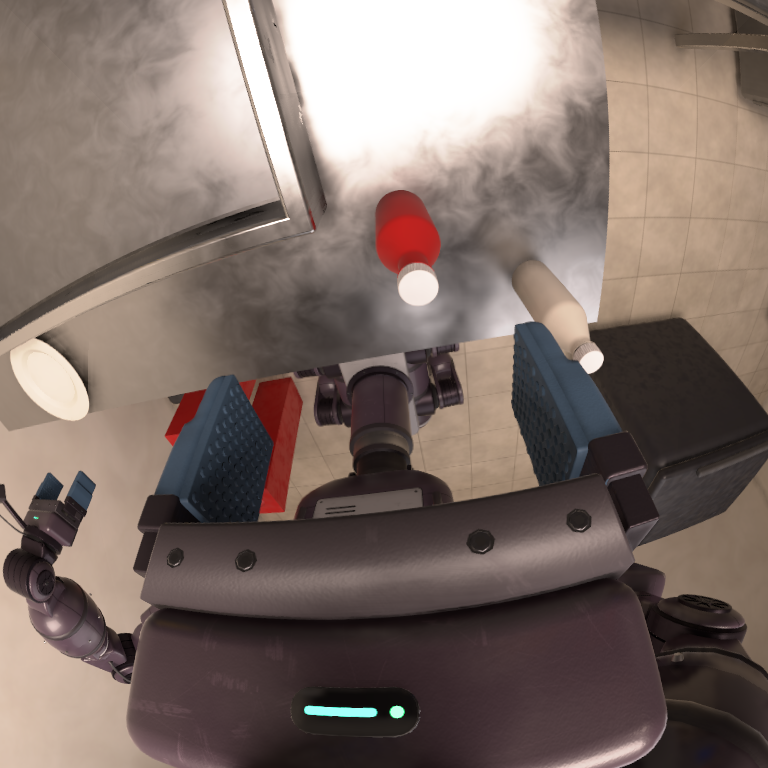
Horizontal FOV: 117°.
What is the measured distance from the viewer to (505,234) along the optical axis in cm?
50.6

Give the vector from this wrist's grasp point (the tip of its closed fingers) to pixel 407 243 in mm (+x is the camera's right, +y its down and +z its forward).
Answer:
(24, -136, 209)

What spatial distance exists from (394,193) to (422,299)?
22.2 cm

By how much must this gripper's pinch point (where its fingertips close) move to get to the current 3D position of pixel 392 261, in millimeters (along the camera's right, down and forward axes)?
(10, -122, 223)

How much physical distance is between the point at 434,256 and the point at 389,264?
4.6cm

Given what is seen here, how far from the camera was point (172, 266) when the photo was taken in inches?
15.66

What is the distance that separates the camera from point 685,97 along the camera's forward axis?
0.881 m

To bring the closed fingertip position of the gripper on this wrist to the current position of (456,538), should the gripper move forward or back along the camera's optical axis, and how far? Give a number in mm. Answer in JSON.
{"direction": "back", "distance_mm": 72}

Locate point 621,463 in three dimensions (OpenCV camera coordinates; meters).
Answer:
(0.050, 0.017, 0.067)

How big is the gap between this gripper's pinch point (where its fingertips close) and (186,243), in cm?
41.0

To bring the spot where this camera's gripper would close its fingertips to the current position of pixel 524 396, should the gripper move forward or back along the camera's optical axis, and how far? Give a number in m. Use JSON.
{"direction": "back", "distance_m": 0.018}

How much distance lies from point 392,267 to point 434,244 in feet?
0.161

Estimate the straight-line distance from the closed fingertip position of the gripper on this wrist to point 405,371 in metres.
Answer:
0.936

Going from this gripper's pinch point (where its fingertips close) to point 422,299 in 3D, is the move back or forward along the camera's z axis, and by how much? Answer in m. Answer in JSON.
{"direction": "forward", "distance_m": 0.181}

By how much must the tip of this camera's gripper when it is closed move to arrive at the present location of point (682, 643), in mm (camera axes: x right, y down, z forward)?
(208, 177, 26)

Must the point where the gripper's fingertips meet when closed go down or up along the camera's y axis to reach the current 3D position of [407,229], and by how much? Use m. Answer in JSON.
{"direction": "up", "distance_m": 0.154}

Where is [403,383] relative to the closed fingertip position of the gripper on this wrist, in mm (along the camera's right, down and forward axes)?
(57, -4, 933)

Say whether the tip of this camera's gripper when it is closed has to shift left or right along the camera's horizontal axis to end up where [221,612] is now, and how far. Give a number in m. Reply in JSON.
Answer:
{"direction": "left", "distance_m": 0.028}

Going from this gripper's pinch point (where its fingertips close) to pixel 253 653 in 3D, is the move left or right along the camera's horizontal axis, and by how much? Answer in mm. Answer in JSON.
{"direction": "left", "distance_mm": 20}

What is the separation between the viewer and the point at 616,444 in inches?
2.79
